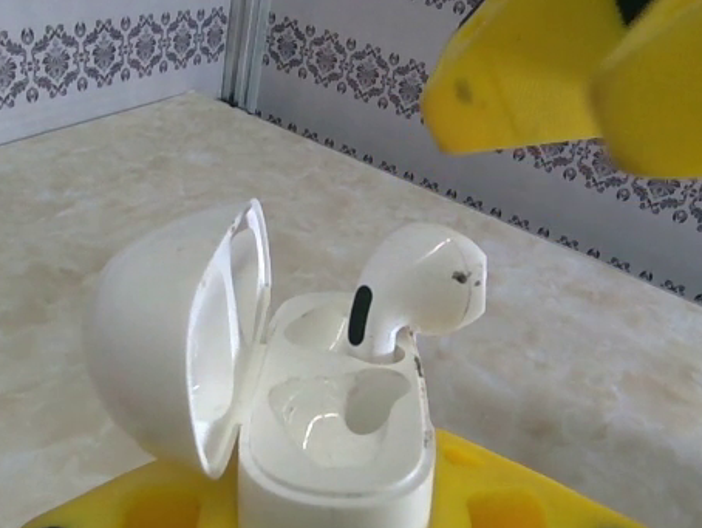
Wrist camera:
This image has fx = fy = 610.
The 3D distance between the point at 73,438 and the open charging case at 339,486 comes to 0.312 meters.
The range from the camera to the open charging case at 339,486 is 0.056 meters.
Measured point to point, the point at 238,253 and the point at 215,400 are 0.020 meters apart.
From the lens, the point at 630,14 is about 0.152 meters away.
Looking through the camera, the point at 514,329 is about 0.493 meters away.
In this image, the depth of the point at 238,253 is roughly 0.077 meters.
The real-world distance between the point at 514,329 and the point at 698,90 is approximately 0.435 meters.
